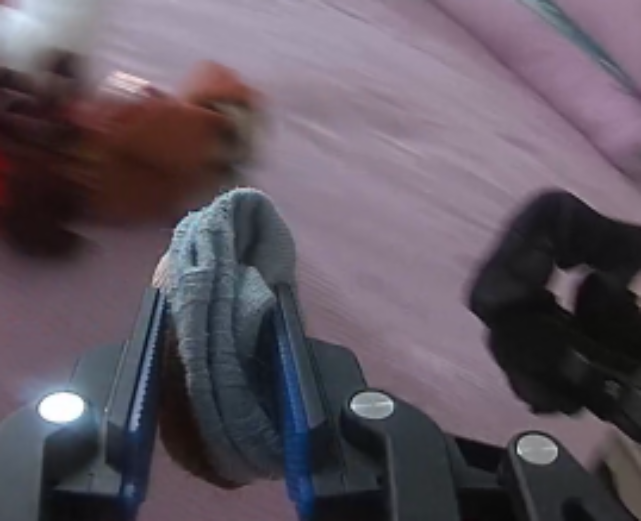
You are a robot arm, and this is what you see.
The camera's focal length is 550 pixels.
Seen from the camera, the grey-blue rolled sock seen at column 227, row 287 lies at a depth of 11.0cm.
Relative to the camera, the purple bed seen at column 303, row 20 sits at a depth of 56.4cm.
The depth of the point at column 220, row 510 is 18.0cm.
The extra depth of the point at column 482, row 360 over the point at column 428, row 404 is 4.9cm.
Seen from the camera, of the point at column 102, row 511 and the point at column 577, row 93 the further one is the point at column 577, row 93.
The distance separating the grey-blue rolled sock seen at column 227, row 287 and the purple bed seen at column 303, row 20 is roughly 52.7cm.
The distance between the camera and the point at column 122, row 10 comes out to 37.4cm.
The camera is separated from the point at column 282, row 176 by 33.4cm.
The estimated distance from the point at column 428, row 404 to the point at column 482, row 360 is 6.6cm.
